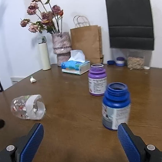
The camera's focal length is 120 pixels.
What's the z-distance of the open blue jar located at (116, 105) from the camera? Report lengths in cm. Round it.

22 centimetres

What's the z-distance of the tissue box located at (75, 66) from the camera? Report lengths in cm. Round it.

59 centimetres

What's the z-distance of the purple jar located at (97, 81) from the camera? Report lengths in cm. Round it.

37 centimetres

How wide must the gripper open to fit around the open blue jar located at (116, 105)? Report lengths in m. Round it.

0.06 metres

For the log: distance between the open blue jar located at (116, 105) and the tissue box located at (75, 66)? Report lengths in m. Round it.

0.41 metres

